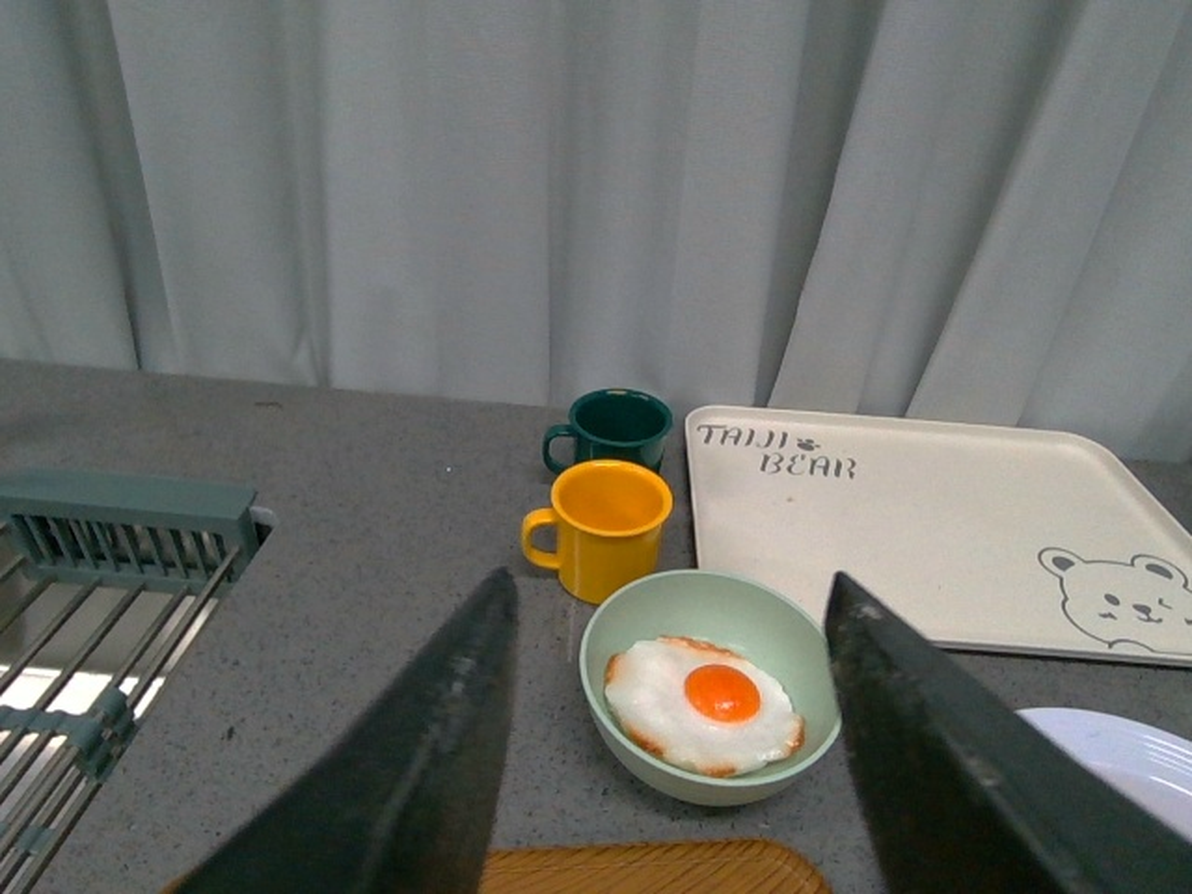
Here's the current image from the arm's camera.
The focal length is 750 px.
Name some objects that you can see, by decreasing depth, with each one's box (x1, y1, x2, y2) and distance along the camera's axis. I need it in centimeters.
dark green mug: [542, 389, 672, 473], 58.3 cm
cream tray: [685, 406, 1192, 665], 56.5 cm
metal dish rack: [0, 469, 268, 892], 56.2 cm
yellow mug: [522, 460, 672, 603], 50.4 cm
green bowl: [579, 570, 842, 806], 41.8 cm
fried egg: [605, 637, 805, 777], 38.6 cm
white plate: [1017, 708, 1192, 842], 37.7 cm

